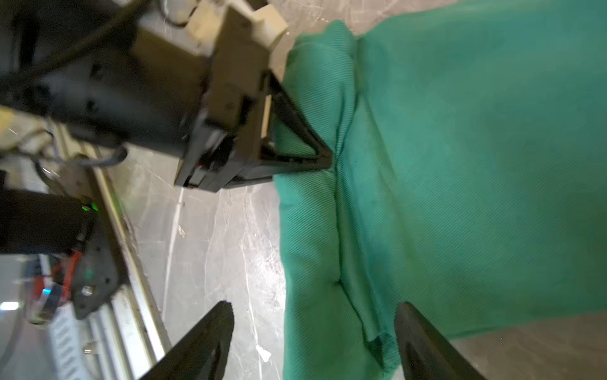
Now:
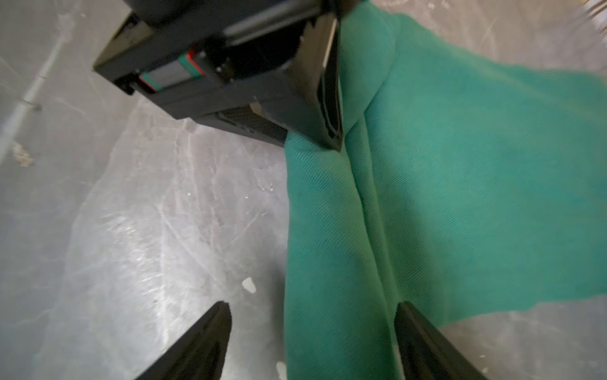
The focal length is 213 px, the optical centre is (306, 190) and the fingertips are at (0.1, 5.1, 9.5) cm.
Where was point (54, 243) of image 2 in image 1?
[199, 277]
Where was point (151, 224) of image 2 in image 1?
[238, 258]
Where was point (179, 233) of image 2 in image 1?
[253, 263]
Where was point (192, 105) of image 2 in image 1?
[215, 185]
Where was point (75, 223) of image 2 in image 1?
[205, 265]
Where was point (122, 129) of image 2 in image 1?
[217, 203]
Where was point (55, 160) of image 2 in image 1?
[194, 231]
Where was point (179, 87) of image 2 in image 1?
[204, 180]
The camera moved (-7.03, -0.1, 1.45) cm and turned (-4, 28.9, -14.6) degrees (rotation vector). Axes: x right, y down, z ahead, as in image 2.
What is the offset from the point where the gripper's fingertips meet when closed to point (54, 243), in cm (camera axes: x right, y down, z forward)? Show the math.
In image 1: (199, 277)
Lens distortion: small
With the camera's turn undone = (199, 277) rotated by (4, -28.9, 14.6) degrees = (-31, 242)
Shift in x = -31 - 54 = -85 px
Pixels from centre = -31 - 306 = -337 px
Depth = (focal length * move right - pixels from centre * move ahead) / shift = (213 * (-7.03) - (-337) * 1.45) / (-85) = (-1497.39 - (-488.65)) / (-85) = -1008.74 / (-85) = 11.9 cm
Right of the camera ≈ -14.1 cm
Down from the camera ≈ 2.8 cm
Offset = (right, down, depth) - fingertips = (-14.1, 2.8, 11.9) - (0.1, 5.1, 9.5) = (-14.2, -2.3, 2.4) cm
Between the fingers? no
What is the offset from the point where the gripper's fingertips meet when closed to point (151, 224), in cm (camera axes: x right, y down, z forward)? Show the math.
In image 1: (238, 258)
Lens distortion: small
With the camera's turn undone = (238, 258) rotated by (4, -28.9, 14.6) degrees = (63, 222)
Shift in x = 63 - 151 = -88 px
Pixels from centre = 63 - 306 = -243 px
Depth = (focal length * move right - pixels from centre * move ahead) / shift = (213 * (-7.03) - (-243) * 1.45) / (-88) = (-1497.39 - (-352.35)) / (-88) = -1145.04 / (-88) = 13.0 cm
Right of the camera ≈ -9.5 cm
Down from the camera ≈ 1.9 cm
Offset = (right, down, depth) - fingertips = (-9.5, 1.9, 13.0) - (0.1, 5.1, 9.5) = (-9.6, -3.2, 3.5) cm
Between the fingers? no
